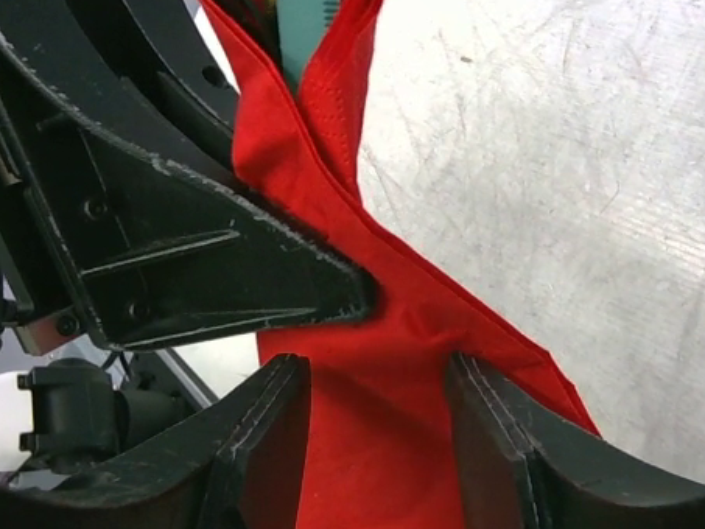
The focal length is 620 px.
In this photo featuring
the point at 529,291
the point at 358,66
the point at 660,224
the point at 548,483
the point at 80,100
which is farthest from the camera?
the point at 529,291

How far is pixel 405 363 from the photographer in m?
0.142

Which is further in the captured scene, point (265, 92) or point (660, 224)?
point (660, 224)

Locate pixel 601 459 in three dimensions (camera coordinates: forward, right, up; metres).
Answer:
(0.079, 0.033, -0.026)

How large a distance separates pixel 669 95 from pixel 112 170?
314mm

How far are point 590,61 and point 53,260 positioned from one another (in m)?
0.337

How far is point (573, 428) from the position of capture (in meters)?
0.091

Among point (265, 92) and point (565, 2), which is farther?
point (565, 2)

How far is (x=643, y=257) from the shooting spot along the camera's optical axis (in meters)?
0.338

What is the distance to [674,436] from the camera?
31.0 cm

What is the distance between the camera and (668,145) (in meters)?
0.341

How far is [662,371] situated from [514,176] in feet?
0.504

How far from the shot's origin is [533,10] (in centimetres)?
41.6

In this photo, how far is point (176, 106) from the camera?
0.170 metres

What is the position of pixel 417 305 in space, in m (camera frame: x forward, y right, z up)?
(0.134, 0.015, -0.009)

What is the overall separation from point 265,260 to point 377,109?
1.221 ft

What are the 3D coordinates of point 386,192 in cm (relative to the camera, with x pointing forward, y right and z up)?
(47.3, 2.7, 5.5)

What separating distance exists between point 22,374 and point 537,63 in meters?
0.441

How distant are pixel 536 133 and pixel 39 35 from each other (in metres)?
0.317

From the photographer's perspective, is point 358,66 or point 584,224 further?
point 584,224

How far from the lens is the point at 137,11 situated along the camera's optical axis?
17.1 cm

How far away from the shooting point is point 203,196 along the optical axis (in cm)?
14.9

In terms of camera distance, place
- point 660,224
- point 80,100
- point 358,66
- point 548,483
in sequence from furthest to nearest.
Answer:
point 660,224, point 80,100, point 358,66, point 548,483
